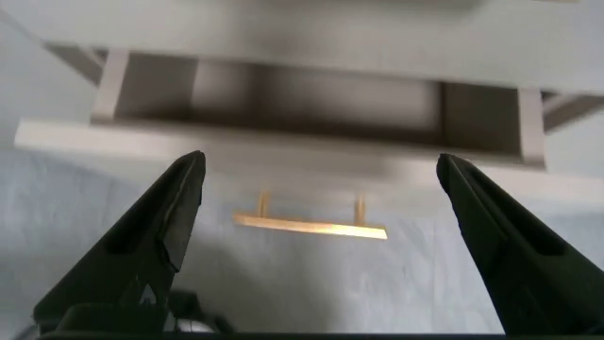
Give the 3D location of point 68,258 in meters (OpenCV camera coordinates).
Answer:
(-0.530, 0.207, 0.710)

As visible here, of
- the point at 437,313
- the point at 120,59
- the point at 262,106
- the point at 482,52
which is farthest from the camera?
the point at 437,313

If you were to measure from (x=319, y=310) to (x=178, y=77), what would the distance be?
571mm

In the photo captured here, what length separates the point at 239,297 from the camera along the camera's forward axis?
2.278 ft

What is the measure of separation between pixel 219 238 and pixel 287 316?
233 millimetres

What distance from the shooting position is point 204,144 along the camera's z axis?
0.670ft

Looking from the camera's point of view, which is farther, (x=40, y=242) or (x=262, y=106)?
(x=40, y=242)

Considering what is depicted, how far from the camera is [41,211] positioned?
729 mm

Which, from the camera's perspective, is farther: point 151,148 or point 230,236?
point 230,236

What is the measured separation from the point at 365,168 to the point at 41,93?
1.030ft

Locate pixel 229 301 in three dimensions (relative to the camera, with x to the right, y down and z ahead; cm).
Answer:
(-15.4, 29.9, 69.4)

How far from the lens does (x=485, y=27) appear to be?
153mm

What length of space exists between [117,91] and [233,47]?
126 millimetres

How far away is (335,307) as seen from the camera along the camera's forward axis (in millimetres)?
683

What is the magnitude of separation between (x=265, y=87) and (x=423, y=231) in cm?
52.4

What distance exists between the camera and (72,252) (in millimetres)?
711

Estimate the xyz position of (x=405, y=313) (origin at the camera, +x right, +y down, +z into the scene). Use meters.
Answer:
(0.236, 0.319, 0.677)

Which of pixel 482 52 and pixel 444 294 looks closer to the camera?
pixel 482 52

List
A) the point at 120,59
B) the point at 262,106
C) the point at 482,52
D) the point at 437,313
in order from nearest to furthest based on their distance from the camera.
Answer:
the point at 482,52 < the point at 120,59 < the point at 262,106 < the point at 437,313

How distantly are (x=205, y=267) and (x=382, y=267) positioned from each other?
0.402 metres

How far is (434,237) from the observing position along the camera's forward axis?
715mm

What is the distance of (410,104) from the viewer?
392mm

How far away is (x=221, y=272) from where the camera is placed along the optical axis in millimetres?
702
